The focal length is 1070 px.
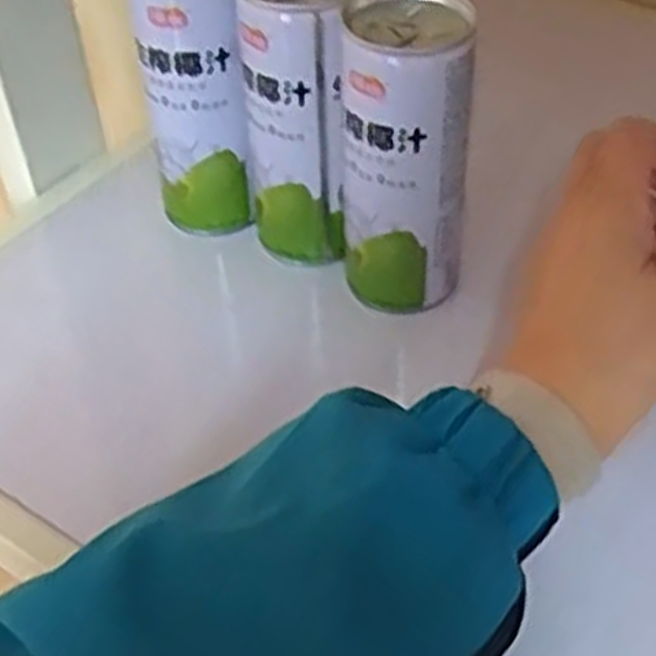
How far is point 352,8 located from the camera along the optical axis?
0.405m

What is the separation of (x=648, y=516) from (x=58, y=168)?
33.0cm

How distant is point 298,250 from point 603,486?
188 mm

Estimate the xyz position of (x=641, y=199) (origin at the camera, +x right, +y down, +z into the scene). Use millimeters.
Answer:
(106, -43, 355)

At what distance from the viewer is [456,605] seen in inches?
11.96

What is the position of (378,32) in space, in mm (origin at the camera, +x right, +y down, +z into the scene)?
(19, -111, 398)

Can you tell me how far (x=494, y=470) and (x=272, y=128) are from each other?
19.6 cm

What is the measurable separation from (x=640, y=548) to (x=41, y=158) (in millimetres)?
336

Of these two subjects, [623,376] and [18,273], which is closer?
[623,376]

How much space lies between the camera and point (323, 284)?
0.513 metres

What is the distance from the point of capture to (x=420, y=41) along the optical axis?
397 mm

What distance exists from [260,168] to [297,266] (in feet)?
0.192

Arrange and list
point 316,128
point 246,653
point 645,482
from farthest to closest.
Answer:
point 316,128
point 645,482
point 246,653

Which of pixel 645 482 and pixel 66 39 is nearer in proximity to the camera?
pixel 645 482

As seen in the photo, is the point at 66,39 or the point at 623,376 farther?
the point at 66,39

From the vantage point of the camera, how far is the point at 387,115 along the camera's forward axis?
15.64 inches

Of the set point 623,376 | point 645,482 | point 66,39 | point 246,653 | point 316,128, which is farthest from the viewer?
point 66,39

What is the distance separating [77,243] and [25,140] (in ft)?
0.183

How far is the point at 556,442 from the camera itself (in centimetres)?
33.8

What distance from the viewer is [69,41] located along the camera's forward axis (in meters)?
0.517

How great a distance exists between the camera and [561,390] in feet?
1.102

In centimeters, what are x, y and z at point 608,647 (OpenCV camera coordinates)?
(9.1, 10.4, 34.2)

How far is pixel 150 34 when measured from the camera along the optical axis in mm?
441
